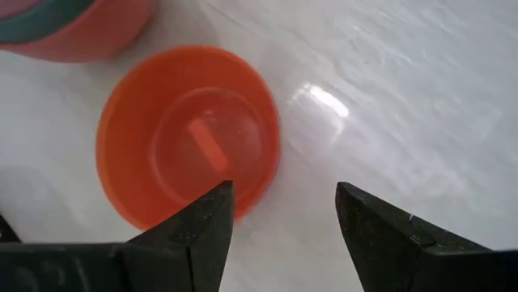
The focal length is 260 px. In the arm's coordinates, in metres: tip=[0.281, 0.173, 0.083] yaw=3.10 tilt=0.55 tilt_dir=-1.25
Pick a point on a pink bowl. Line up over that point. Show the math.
Pink bowl: pixel (108, 24)
Spot straight below the gripper: (301, 190)
Error right in the image ≈ -0.120 m
Error up in the image ≈ 0.107 m
Image right, in the arm's axes = (cos(yaw), sin(yaw)) = (cos(3.10), sin(3.10)) = (-0.999, 0.042)
Image up, in the arm's axes = (-sin(yaw), cos(yaw)) = (-0.042, -0.999)
Move = error right × image right + error up × image up = -0.120 × (-0.999, 0.042) + 0.107 × (-0.042, -0.999) = (0.115, -0.112) m
New position = tip + move = (0.281, 0.173) + (0.115, -0.112) = (0.396, 0.061) m
Length of the move = √(0.115² + (-0.112)²) = 0.161 m
Lined up already (within 0.02 m)? 0.161 ≥ 0.02, so no
